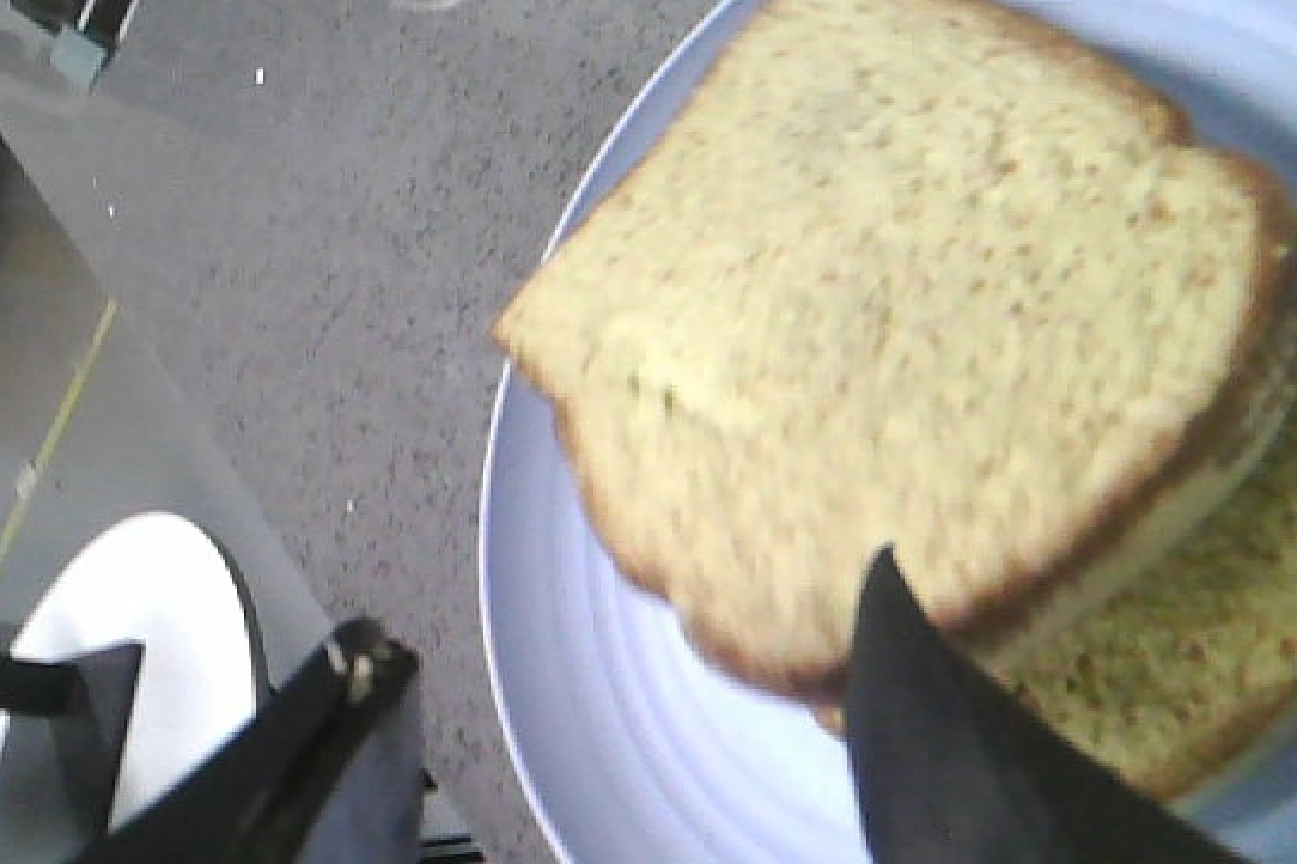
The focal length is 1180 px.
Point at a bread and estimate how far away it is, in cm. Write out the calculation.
Location: (924, 293)
Edge pixels: (685, 622), (1134, 76)
Size in pixels = √((1134 − 685)² + (622 − 76)²) = 707 px
Actual size ≈ 10.3 cm
Distance from the camera = focal length × actual size / size in pixels = 1180 × 10.3 / 707 = 17.2 cm
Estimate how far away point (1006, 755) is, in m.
0.08
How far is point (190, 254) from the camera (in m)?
0.59
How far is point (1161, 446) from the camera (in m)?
0.15
